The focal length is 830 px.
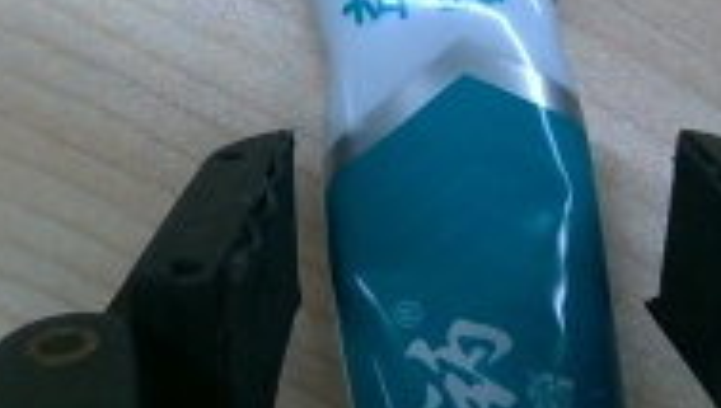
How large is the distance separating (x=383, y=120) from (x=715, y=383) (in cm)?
4.8

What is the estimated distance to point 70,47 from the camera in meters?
0.121

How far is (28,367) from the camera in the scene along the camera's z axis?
0.066m

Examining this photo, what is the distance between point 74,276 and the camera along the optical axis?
0.123m

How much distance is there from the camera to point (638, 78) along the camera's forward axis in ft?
0.394

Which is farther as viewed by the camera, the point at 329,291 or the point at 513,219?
the point at 329,291

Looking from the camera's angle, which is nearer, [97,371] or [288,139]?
[97,371]

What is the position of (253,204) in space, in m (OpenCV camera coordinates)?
(-0.010, 0.000, 0.082)

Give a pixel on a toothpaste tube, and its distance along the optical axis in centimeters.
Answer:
(459, 158), 10.1 centimeters

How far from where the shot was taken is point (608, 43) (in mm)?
120

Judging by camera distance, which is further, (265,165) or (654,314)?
(654,314)

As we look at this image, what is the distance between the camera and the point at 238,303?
0.073 m

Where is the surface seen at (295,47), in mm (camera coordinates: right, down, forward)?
(-9, -23, 121)

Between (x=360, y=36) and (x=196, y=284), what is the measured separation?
0.148ft

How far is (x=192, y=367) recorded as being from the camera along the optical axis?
0.072 m

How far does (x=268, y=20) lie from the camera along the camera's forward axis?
12.0 cm

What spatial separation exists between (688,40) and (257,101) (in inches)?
2.55
